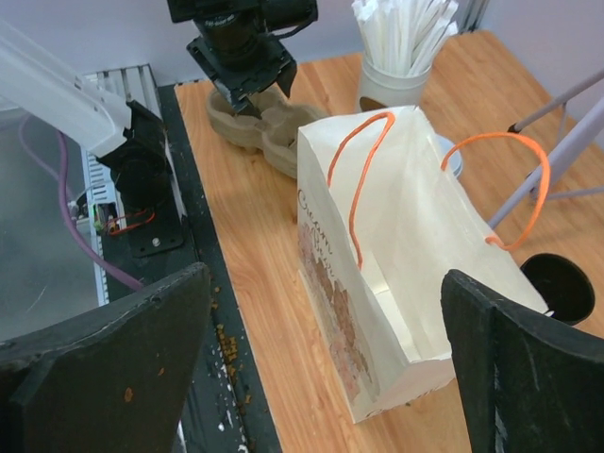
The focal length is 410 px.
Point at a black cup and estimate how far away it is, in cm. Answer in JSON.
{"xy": [561, 282], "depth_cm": 50.0}
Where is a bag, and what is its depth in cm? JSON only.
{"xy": [394, 228], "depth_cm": 49.1}
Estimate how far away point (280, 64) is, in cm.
49.2
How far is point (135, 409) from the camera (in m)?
0.10
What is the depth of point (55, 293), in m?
0.52
